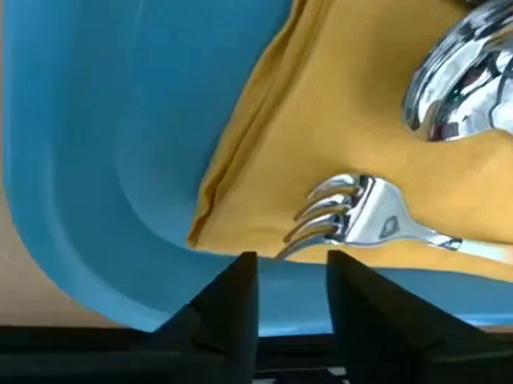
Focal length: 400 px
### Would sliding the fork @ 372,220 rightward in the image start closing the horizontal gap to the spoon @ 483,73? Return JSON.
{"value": "yes"}

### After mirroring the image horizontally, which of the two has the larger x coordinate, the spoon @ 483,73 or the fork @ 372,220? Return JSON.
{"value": "the fork"}

